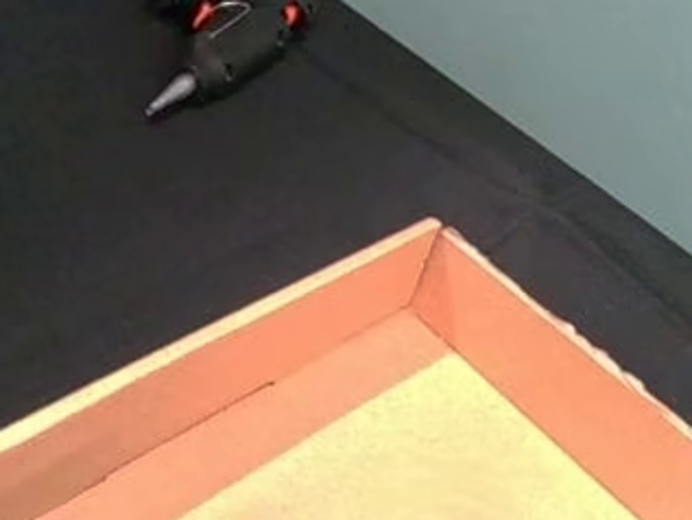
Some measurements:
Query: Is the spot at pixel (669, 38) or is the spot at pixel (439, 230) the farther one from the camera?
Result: spot at pixel (669, 38)
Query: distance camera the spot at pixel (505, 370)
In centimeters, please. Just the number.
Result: 30
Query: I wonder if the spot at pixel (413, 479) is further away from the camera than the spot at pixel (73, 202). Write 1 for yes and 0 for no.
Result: 0
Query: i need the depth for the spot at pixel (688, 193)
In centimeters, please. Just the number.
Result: 67
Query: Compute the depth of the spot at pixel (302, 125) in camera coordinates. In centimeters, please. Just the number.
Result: 39
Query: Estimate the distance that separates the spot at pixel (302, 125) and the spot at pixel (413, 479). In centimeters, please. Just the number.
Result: 18
